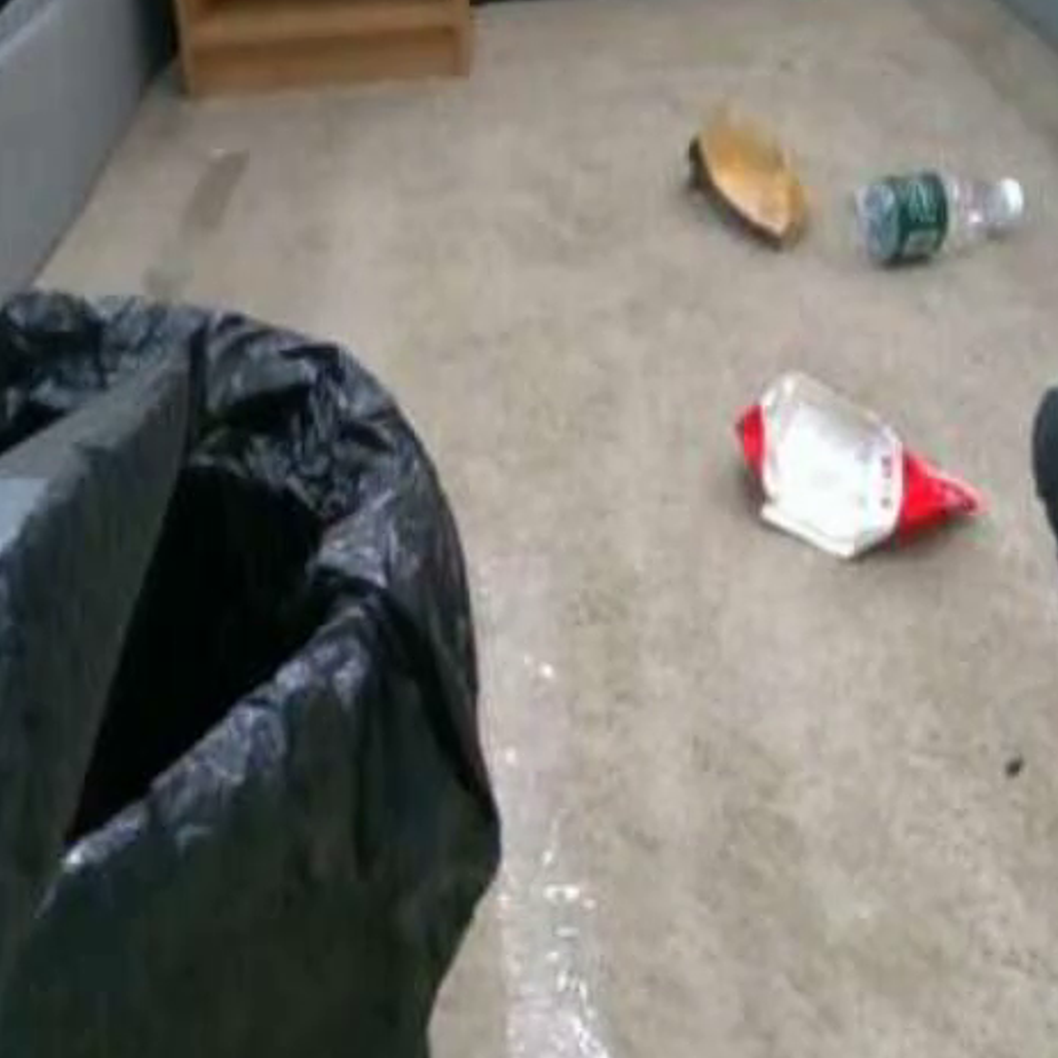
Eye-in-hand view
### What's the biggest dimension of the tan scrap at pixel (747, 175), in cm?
15.5 centimeters

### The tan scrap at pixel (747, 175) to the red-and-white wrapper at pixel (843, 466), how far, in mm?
443 millimeters

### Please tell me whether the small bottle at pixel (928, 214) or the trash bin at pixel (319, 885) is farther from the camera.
the small bottle

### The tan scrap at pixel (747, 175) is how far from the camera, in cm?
114.9 centimeters

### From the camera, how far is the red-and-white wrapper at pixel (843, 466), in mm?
761 millimeters

